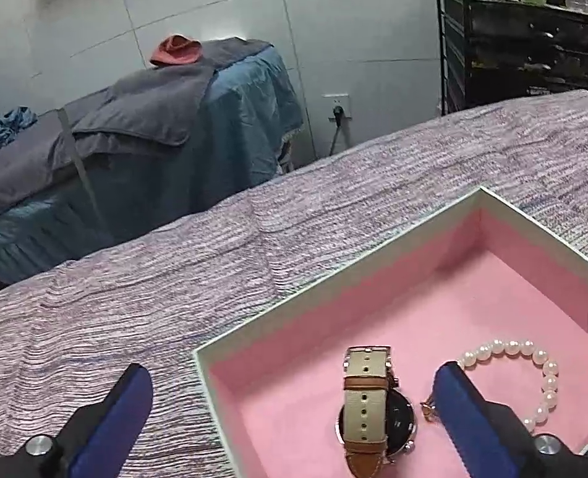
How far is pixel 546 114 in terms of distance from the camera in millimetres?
348

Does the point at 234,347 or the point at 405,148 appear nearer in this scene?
the point at 234,347

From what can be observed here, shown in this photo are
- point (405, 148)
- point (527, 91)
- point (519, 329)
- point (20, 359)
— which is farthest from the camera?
point (527, 91)

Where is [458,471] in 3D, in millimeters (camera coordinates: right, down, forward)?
(80, 110, 145)

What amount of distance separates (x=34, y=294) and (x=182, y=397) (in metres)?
0.245

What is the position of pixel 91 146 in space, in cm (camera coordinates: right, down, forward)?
(-40.4, -18.9, 66.9)

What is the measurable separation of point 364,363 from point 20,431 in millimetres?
261

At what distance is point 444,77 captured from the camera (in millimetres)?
1086

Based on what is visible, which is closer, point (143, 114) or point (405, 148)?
point (405, 148)

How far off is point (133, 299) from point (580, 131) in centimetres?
47.4

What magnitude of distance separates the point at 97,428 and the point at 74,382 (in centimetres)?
21.4

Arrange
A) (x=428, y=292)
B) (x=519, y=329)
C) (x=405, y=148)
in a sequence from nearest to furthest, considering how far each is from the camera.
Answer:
(x=519, y=329)
(x=428, y=292)
(x=405, y=148)

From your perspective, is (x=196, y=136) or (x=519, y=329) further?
(x=196, y=136)

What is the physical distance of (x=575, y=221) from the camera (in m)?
0.225

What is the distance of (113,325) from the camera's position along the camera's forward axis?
281mm

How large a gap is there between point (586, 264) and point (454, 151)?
20.3 cm

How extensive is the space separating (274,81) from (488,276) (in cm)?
85.8

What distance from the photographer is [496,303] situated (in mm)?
207

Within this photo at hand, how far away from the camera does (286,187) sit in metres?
0.371

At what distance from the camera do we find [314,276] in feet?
0.875

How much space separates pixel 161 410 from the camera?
0.213 meters

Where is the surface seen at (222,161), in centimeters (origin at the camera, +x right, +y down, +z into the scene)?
(-15.1, -16.5, 78.9)

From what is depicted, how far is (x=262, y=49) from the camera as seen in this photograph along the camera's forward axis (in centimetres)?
96.9
